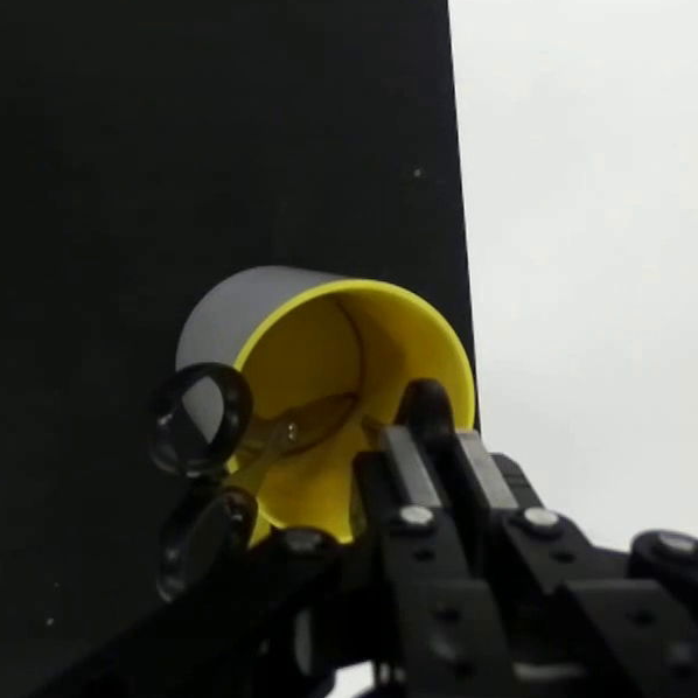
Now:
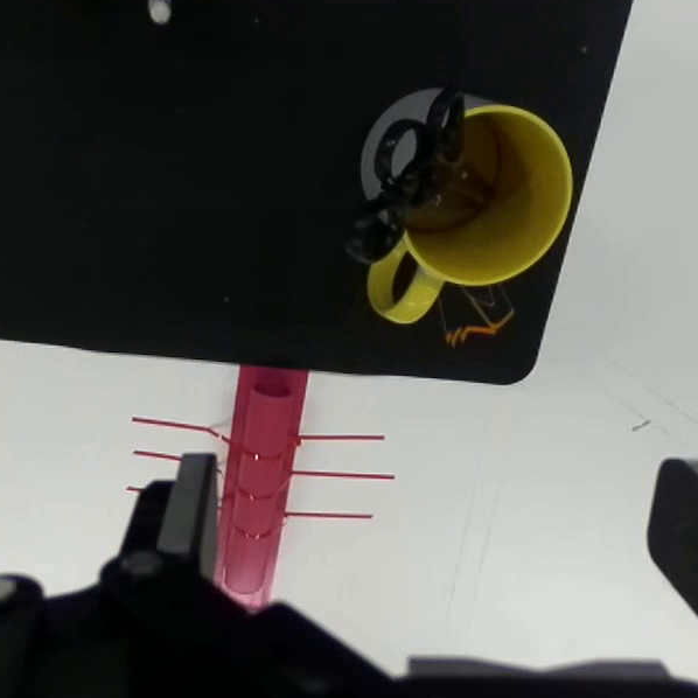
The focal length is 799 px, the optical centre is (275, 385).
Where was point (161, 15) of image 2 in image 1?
out of view
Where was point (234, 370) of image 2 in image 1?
out of view
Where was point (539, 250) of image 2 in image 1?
hidden
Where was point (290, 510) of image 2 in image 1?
out of view
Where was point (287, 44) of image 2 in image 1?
[29, 268]
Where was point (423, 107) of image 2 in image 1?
[234, 301]
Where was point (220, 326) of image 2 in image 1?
[53, 658]
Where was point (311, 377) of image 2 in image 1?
hidden
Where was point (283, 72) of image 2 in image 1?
[34, 304]
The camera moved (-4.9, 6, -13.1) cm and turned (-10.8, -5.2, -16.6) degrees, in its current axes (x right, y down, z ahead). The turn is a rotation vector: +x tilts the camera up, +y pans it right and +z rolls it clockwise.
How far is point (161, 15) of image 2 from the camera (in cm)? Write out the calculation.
Match in image 1: out of view, so can't triangulate
Estimated depth ~ 27.7 cm
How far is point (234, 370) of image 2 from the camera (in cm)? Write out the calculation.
Match in image 1: out of view, so can't triangulate
Estimated depth ~ 50.6 cm
